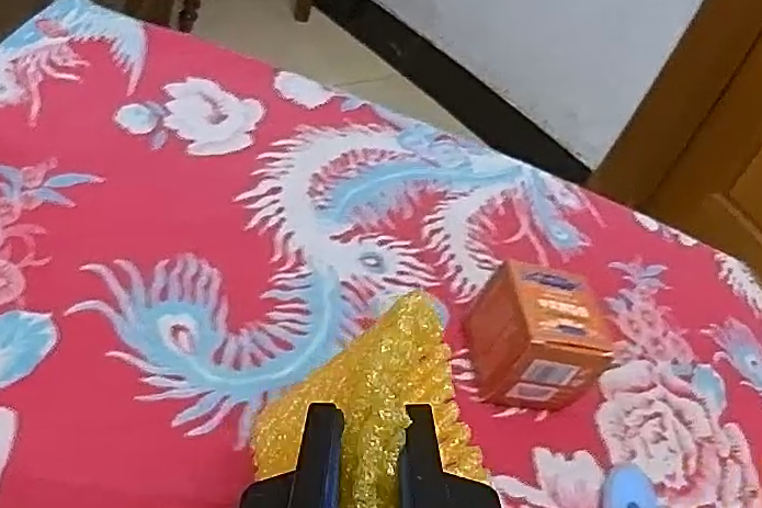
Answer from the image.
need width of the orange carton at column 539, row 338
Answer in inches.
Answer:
Approximately 2.6in.
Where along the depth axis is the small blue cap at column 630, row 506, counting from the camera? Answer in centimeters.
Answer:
Approximately 26.6cm.
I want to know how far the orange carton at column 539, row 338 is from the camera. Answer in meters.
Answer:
Approximately 0.260m.
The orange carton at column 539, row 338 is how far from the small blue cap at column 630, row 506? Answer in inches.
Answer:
It comes to 3.5in.
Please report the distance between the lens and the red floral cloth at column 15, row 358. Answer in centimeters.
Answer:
Looks like 21.6cm.
